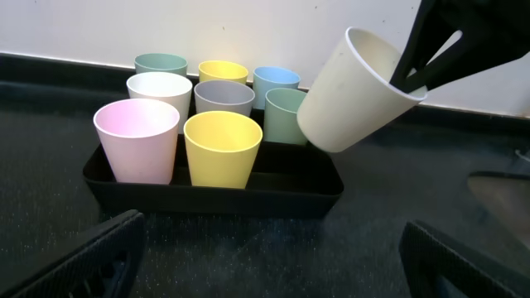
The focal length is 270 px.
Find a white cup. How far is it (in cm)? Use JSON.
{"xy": [356, 98], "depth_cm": 19.1}
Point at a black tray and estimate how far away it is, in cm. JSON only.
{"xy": [248, 199], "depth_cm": 27.0}
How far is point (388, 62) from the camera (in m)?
0.226
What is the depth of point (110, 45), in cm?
42.2
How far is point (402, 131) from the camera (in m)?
0.533
